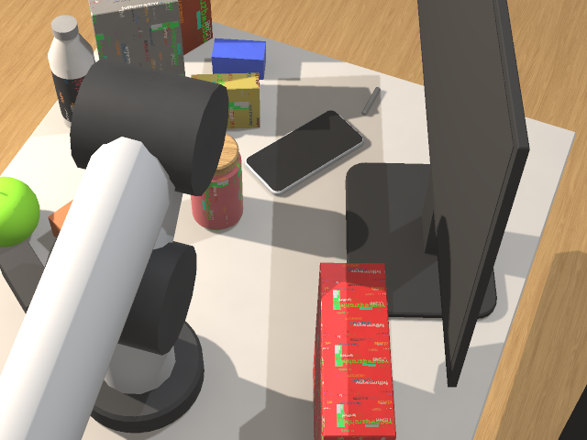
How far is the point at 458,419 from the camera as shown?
3.590 ft

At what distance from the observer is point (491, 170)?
2.506 ft

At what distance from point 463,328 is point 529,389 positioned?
1.222m

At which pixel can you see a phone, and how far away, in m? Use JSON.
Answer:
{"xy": [304, 152], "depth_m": 1.298}

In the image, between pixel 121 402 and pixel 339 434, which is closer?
pixel 339 434

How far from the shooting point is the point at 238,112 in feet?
4.284

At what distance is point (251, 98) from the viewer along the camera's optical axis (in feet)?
4.221

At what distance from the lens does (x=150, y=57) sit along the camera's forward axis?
127.4cm

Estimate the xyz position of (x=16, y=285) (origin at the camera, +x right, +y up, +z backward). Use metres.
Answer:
(-0.305, -0.072, -1.138)

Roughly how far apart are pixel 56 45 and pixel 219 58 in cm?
22.7

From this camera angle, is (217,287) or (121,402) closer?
(121,402)

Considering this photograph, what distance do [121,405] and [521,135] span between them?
21.85 inches

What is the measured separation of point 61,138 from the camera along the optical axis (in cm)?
131.6

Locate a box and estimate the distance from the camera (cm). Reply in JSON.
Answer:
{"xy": [352, 355], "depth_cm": 89.8}

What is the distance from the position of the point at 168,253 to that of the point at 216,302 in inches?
9.76

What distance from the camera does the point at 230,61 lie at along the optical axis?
1360mm

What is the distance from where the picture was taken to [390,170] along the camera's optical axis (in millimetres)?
1282

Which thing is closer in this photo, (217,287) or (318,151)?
(217,287)

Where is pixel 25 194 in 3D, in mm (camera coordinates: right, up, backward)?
(-306, 29, -1180)
